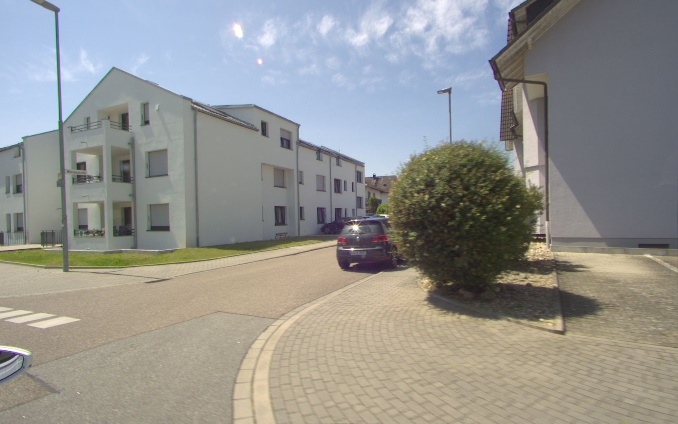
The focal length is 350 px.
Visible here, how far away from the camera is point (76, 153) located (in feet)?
66.0

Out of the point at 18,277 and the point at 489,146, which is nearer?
the point at 489,146

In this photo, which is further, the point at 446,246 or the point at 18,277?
the point at 18,277

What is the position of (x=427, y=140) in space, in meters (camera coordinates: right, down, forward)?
(1.35, -1.15, 5.33)

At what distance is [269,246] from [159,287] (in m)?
10.1

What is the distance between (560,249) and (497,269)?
7786 millimetres

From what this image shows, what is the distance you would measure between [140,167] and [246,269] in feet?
43.0

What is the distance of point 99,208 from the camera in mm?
21417

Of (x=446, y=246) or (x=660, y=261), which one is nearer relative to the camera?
(x=446, y=246)

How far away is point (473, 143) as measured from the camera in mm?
5786

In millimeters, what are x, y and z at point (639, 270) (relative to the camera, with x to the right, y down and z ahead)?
(7210, 1199, 8339)

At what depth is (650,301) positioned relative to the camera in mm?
5571

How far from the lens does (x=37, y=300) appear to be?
22.9ft

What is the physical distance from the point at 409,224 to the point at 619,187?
9860mm

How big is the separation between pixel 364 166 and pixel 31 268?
33.3 m

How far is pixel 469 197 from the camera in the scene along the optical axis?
16.7 ft

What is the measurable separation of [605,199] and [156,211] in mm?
20769

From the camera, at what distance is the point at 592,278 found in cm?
746

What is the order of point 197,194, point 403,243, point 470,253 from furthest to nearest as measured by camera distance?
point 197,194, point 403,243, point 470,253

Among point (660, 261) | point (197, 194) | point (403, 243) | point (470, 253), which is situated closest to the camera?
point (470, 253)

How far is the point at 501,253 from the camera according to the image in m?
5.36

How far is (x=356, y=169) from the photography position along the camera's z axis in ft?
129

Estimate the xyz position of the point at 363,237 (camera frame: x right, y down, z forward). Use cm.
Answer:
(67, 52, 986)
